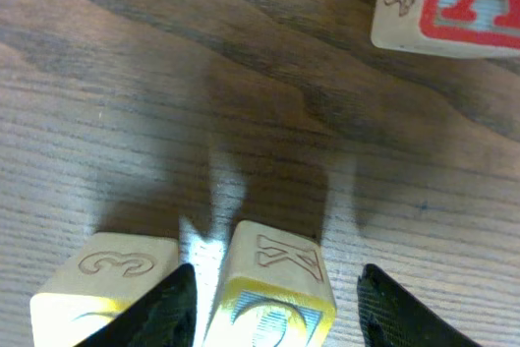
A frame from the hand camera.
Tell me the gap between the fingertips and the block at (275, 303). 1.3 centimetres.
